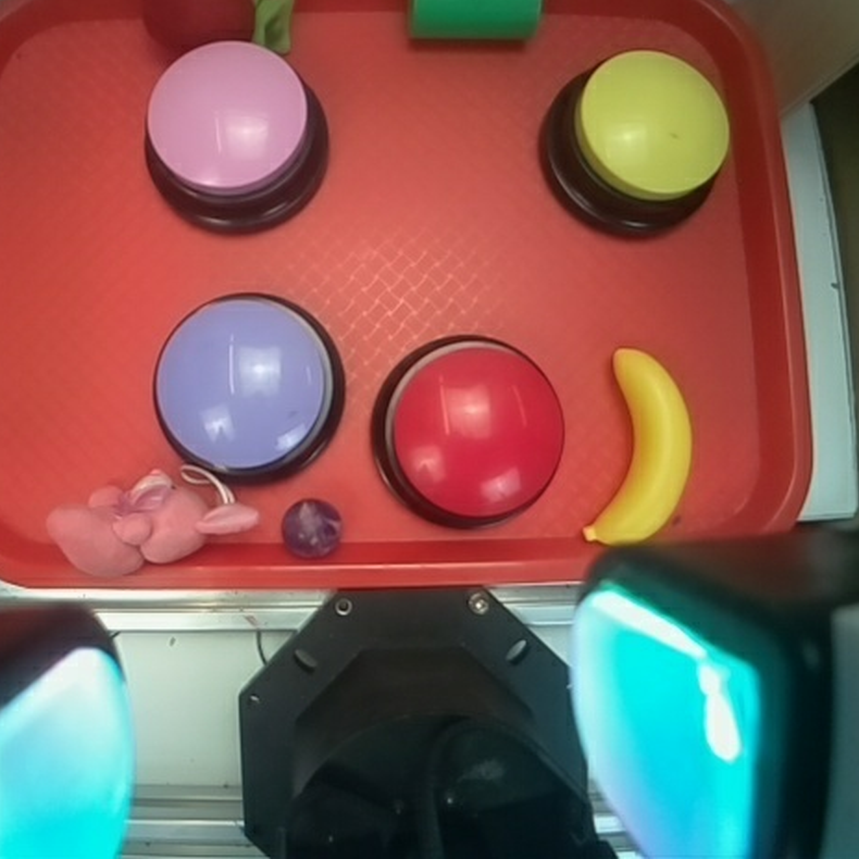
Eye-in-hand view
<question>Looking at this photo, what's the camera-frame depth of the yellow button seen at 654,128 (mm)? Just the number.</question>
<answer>261</answer>
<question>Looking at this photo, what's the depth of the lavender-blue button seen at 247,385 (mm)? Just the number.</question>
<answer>255</answer>
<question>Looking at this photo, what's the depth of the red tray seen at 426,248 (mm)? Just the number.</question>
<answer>294</answer>
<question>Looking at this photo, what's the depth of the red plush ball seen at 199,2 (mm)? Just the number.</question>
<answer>263</answer>
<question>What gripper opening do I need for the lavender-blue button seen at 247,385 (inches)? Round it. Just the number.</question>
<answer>3</answer>
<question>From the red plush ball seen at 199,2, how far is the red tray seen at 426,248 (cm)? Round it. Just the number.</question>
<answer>15</answer>
